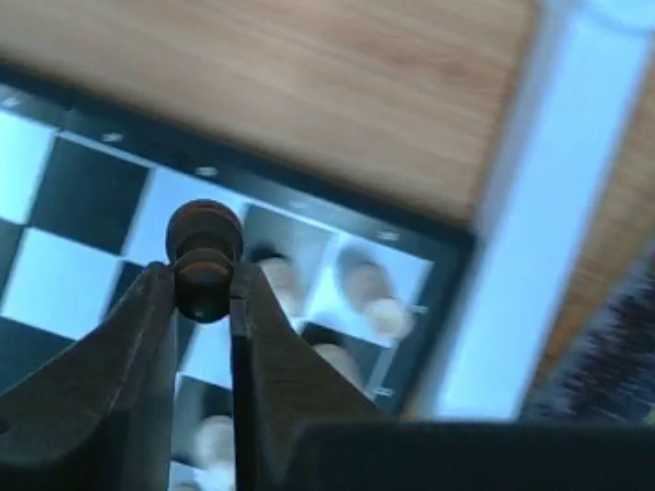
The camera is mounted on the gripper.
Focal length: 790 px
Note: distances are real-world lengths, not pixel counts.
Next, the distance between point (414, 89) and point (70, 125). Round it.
11 centimetres
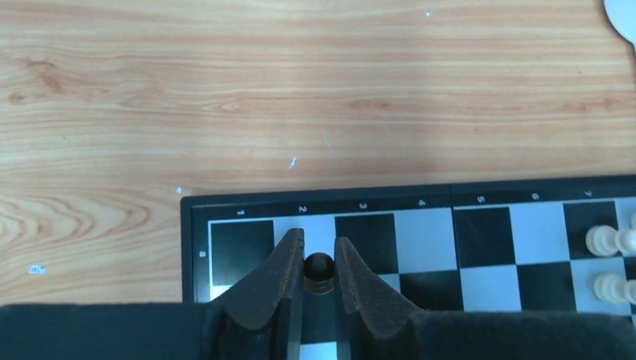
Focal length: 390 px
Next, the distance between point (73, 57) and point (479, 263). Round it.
25 centimetres
